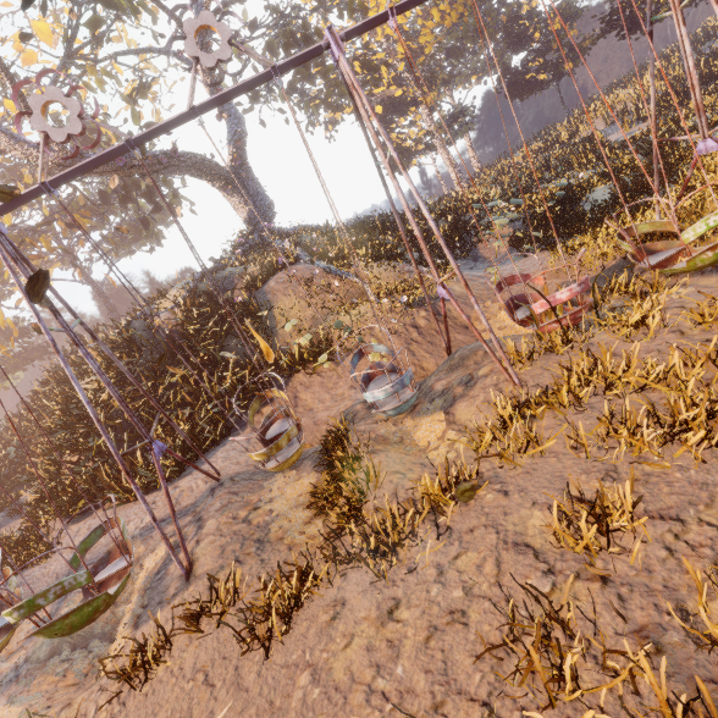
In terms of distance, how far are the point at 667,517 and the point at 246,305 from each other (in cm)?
1319

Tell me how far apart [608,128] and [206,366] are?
32.9m

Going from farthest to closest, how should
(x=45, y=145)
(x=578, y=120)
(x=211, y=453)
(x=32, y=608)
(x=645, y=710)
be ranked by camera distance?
(x=578, y=120) → (x=211, y=453) → (x=45, y=145) → (x=32, y=608) → (x=645, y=710)

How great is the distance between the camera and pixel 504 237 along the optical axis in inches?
652

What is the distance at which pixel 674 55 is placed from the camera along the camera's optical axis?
33.5 metres

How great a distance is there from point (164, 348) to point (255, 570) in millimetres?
8861

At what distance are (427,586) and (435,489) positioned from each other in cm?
110

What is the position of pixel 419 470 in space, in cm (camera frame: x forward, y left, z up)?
(600, -92, -170)

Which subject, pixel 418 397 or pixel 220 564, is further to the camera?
pixel 418 397

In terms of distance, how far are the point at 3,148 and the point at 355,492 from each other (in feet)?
62.5

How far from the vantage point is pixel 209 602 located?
530 centimetres

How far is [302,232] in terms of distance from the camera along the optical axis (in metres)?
18.6

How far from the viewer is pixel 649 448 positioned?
3.92m

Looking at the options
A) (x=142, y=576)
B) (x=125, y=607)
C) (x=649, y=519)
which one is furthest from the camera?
(x=142, y=576)

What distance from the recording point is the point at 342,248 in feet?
51.6

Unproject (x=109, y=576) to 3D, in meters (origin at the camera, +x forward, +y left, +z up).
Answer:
(6.97, 4.42, -3.85)

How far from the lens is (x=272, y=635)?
4.35m

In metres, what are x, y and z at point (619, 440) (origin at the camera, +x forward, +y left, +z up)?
(4.45, -2.94, -0.91)

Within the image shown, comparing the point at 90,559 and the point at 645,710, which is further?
the point at 90,559

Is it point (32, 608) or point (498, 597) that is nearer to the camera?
point (498, 597)

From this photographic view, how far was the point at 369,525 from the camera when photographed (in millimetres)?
4877

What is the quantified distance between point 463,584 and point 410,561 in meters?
0.69

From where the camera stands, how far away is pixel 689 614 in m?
2.80
